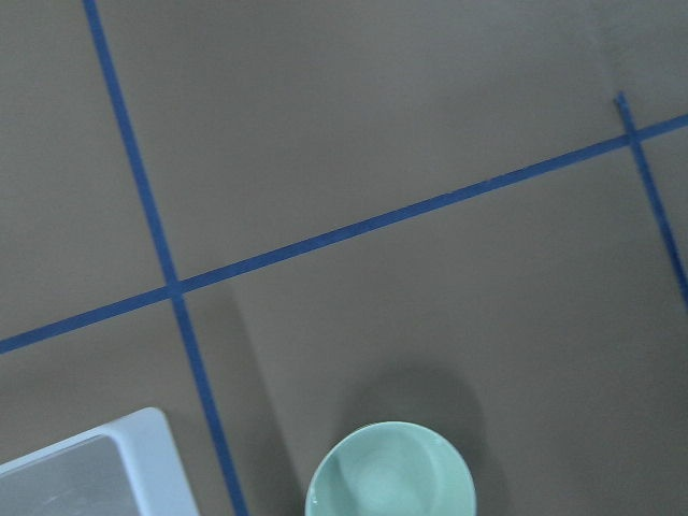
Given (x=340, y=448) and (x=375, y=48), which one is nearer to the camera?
(x=340, y=448)

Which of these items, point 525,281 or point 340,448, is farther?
point 525,281

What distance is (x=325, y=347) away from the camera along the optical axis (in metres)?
0.39

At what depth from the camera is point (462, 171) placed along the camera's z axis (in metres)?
0.41

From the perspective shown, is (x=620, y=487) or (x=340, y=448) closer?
(x=340, y=448)

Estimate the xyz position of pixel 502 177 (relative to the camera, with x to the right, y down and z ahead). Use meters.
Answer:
(0.130, -0.068, 0.412)

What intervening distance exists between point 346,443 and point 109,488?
18.2 cm

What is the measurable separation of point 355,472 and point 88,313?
0.24 meters

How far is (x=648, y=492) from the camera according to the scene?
1.318 feet

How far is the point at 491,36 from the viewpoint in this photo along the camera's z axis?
0.42 m

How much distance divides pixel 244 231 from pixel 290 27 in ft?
0.56

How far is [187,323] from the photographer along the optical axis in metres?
0.39

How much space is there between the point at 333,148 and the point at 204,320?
6.71 inches

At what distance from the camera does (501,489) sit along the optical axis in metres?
0.40

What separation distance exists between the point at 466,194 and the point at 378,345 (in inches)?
5.59

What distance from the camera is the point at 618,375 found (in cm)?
40.7

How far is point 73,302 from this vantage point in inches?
15.09

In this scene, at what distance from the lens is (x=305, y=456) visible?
387 mm

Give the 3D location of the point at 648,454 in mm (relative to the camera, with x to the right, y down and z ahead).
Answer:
(247, 157, 404)

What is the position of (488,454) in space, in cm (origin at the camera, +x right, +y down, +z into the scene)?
(11.4, 15.3, 39.6)

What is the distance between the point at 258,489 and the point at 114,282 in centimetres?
19.4
